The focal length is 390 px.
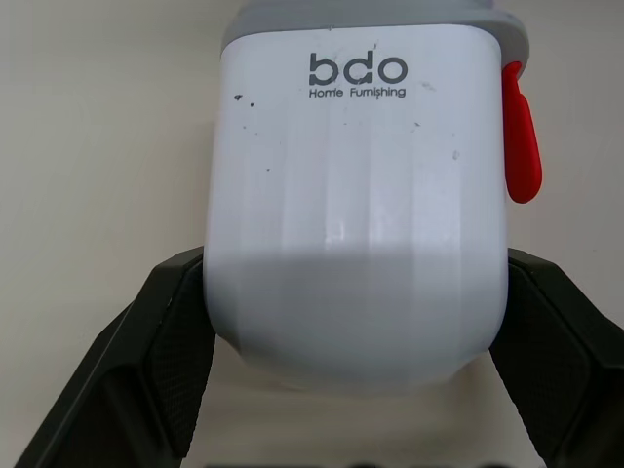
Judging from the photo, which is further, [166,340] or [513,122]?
[513,122]

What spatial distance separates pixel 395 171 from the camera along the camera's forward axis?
0.234 ft

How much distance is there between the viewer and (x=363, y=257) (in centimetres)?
6.8

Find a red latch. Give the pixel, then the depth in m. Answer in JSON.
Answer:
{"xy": [521, 137], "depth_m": 0.085}

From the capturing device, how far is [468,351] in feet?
0.234

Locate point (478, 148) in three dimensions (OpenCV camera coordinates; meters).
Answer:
(0.032, -0.017, 0.074)

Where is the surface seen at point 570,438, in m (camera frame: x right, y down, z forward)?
(0.043, 0.034, 0.063)

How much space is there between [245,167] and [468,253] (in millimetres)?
45

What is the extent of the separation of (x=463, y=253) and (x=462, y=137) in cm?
2.3

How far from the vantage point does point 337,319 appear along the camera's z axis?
6.8 cm

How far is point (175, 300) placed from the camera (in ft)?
0.224

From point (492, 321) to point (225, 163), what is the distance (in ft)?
0.198

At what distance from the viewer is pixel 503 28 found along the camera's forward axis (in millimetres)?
80

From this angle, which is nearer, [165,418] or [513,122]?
[165,418]

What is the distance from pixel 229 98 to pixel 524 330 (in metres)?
0.076

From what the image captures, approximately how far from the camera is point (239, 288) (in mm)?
71

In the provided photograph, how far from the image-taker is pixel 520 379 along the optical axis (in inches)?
2.94
